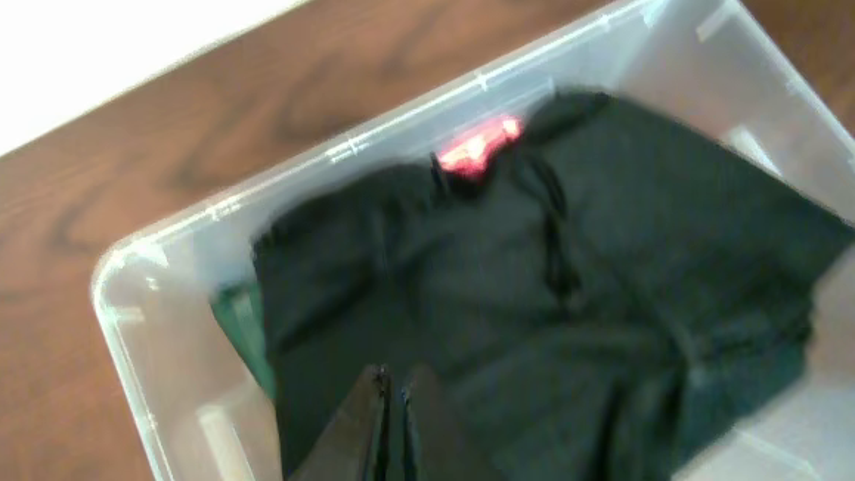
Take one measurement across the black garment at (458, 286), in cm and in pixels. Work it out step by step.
Actual span ~ 30.7 cm
Edge pixels: (262, 286), (811, 286)
Apparent span = 811 - 262 = 549 px
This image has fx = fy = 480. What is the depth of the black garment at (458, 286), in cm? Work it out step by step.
Depth = focal length * actual span / apparent span = 480 * 30.7 / 549 = 26.8 cm
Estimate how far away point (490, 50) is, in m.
0.421
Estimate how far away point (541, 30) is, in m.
0.425
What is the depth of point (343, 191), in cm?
27.8
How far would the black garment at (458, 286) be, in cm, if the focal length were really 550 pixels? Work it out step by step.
Depth = focal length * actual span / apparent span = 550 * 30.7 / 549 = 30.8 cm
